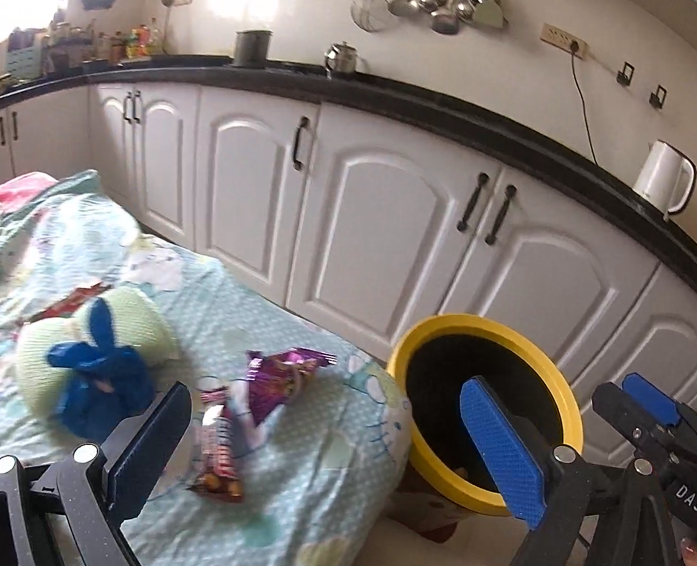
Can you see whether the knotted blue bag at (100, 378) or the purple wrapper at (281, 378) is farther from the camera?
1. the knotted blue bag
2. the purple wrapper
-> 2
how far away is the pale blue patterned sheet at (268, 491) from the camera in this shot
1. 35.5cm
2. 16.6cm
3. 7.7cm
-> 2
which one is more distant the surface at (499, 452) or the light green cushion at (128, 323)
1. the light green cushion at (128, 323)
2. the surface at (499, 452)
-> 1
